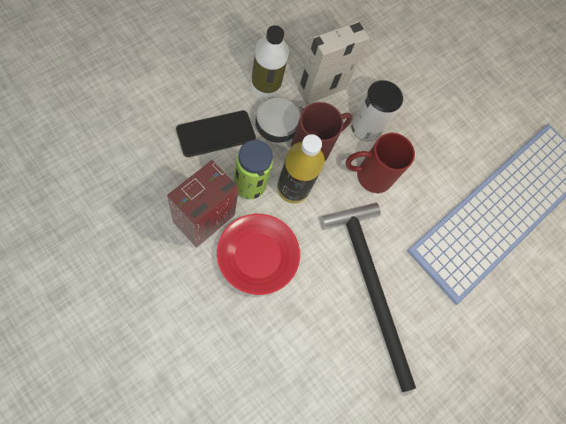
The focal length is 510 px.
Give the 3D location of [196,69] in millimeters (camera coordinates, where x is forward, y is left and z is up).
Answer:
(1017, 171, 283)

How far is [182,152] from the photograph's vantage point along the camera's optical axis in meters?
0.954

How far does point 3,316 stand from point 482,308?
822mm

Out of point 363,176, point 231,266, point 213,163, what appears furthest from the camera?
point 363,176

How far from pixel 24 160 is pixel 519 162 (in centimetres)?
94.1

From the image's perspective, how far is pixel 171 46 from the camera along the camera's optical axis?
1026 mm

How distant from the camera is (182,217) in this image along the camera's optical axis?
2.645 ft

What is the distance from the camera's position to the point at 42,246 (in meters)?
0.867

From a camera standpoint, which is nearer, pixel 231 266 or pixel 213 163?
pixel 213 163

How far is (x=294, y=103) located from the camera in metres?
1.022

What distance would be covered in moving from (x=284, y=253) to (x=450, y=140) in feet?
1.388

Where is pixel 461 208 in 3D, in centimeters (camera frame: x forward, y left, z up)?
(98.2, -34.1, 0.8)

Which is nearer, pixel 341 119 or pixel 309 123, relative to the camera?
pixel 341 119

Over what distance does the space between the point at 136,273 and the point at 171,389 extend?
0.201 meters

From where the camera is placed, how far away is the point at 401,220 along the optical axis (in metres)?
0.972

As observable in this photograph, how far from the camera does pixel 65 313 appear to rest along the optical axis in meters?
0.838

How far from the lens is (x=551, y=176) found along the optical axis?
1.029 metres
